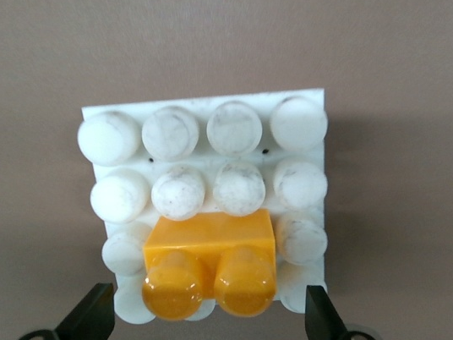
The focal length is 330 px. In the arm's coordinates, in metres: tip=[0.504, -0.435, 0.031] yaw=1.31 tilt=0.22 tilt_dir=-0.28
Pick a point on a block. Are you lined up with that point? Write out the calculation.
Block: at (210, 260)
Where the gripper would land: (211, 292)
Error right in the picture ≈ 0.001 m
Error up in the picture ≈ 0.021 m
Picture right, in the arm's axes = (cos(yaw), sin(yaw)) = (cos(1.31), sin(1.31)) = (0.258, 0.966)
Picture up, in the arm's axes = (-sin(yaw), cos(yaw)) = (-0.966, 0.258)
Move = error right * picture right + error up * picture up = 0.001 * (0.258, 0.966) + 0.021 * (-0.966, 0.258) = (-0.020, 0.006) m
Goal = tip + move = (0.504, -0.435) + (-0.020, 0.006) = (0.484, -0.429) m
Length of the move = sqrt((-0.020)^2 + 0.006^2) = 0.021 m
Lined up (within 0.02 m)? 0.021 >= 0.02, so no
